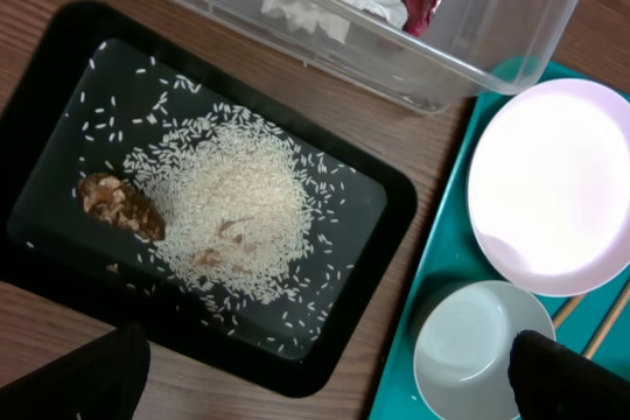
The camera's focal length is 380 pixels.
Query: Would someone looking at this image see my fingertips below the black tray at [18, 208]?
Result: Yes.
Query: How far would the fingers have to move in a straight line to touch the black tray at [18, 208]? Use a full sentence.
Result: The straight-line distance between the gripper tips and the black tray is 28.6 cm.
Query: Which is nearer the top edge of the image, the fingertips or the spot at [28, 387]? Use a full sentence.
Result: The fingertips are nearer the top of the image than the spot at [28, 387].
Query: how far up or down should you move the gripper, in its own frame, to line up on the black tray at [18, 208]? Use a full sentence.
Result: The gripper's vertical error to the black tray at [18, 208], expressed in its own frame, is 4.4 cm down.
